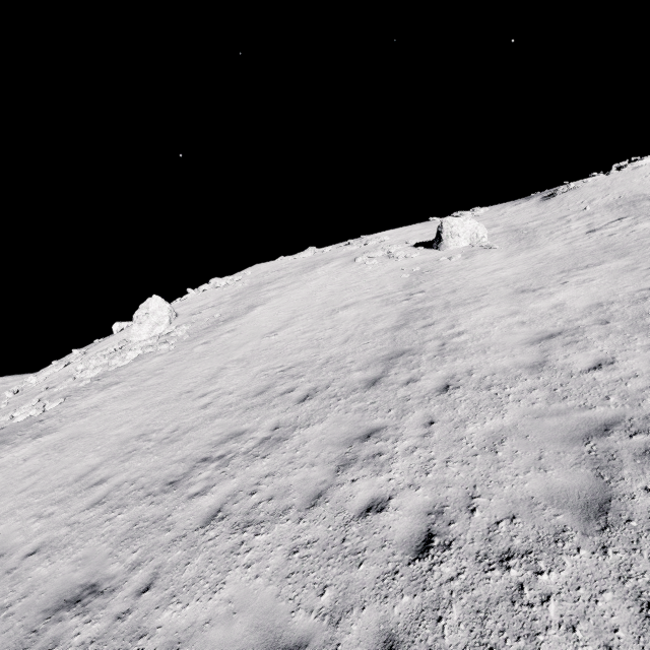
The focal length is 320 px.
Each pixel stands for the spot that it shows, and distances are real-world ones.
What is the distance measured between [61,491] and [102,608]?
5.85m

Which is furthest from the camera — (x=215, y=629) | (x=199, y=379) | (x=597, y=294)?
(x=199, y=379)

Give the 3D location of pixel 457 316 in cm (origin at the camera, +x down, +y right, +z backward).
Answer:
(-33, 502, -1232)

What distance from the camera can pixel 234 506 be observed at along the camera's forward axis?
21.1 feet

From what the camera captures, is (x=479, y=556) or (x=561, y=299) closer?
(x=479, y=556)

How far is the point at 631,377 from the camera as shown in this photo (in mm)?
6238

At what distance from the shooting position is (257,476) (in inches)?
279

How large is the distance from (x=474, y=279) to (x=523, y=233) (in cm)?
916

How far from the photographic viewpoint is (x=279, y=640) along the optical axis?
3887 mm

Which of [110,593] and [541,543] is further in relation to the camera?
[110,593]

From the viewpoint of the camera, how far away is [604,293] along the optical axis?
10258mm

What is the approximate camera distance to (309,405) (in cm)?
941

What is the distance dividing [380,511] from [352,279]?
1799 cm

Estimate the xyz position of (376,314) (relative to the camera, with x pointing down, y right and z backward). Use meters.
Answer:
(-0.50, 2.41, -15.27)

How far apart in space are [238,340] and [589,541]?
16.1 meters

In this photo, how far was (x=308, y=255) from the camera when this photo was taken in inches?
1339

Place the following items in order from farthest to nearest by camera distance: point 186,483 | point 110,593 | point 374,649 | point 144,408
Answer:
point 144,408, point 186,483, point 110,593, point 374,649

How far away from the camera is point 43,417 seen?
1658cm

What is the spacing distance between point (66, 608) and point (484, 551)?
676 cm

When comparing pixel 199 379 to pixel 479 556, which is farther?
pixel 199 379

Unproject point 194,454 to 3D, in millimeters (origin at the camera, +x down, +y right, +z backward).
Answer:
(3552, -3580, -8914)

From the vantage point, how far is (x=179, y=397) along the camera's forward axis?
522 inches

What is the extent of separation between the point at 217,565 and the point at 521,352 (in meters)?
8.20
